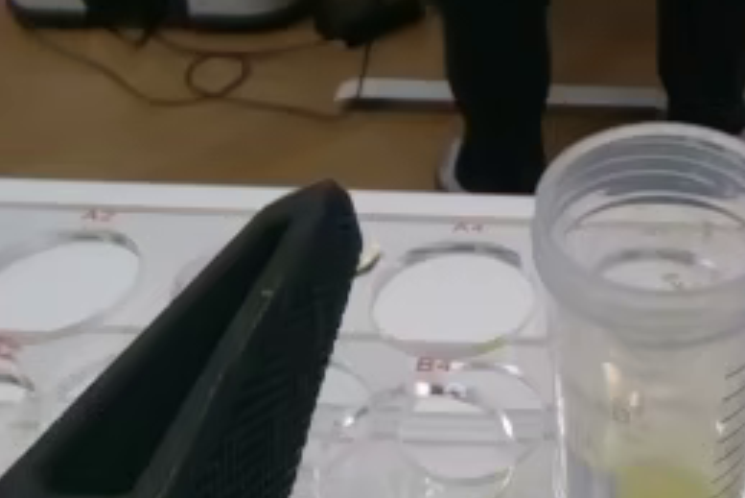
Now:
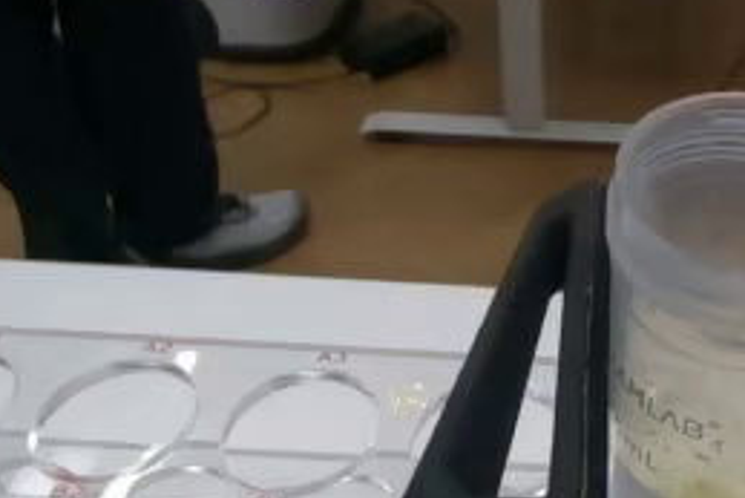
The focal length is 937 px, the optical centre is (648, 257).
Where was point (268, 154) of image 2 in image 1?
[244, 119]
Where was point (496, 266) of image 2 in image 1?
hidden
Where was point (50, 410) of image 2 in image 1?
out of view
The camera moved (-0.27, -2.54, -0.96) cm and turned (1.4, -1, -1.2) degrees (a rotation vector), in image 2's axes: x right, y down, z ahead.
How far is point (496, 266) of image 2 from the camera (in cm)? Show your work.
Same point in image 1: hidden, so can't triangulate
Depth ≈ 142.5 cm
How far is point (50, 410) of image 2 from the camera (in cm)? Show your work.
Same point in image 1: out of view, so can't triangulate
Depth ≈ 18.9 cm
